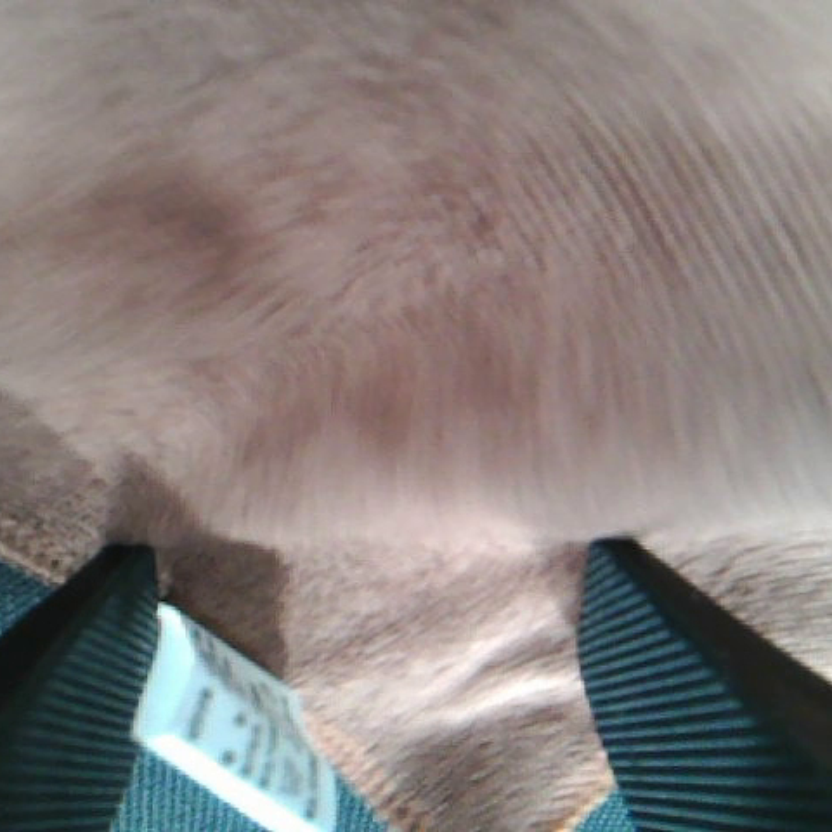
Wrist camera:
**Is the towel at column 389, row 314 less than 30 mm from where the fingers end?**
No

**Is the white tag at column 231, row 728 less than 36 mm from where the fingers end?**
Yes

